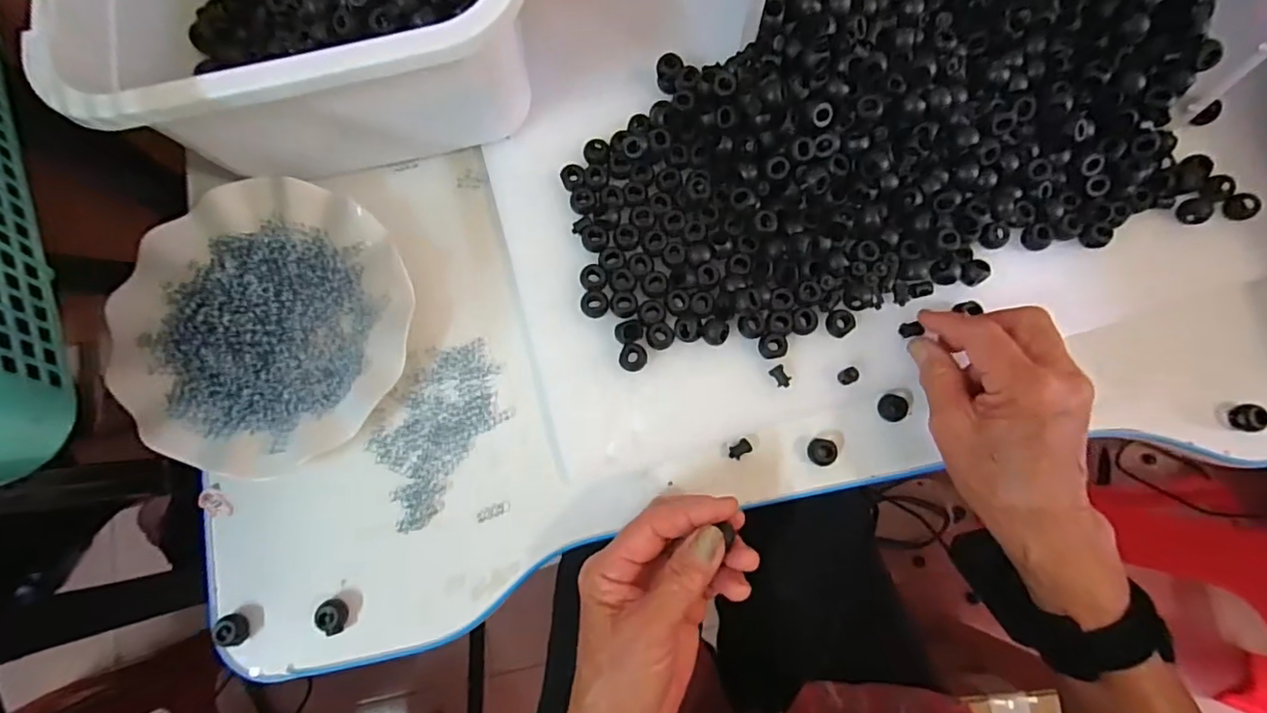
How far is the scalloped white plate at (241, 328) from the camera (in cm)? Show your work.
Opposite edges: (104, 314), (413, 314)
True size ≈ 19.4 cm
Size in pixels = 413 − 104 = 309 px
Focal length ≈ 570 px
Distance from the camera = focal length × true size ÷ size in pixels = 570 × 19.4 ÷ 309 = 35.8 cm
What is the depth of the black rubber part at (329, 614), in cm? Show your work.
Opposite edges: (331, 598), (331, 636)
True size ≈ 2.2 cm
Size in pixels = 636 − 598 = 38 px
Distance from the camera = focal length × true size ÷ size in pixels = 570 × 2.2 ÷ 38 = 33.0 cm
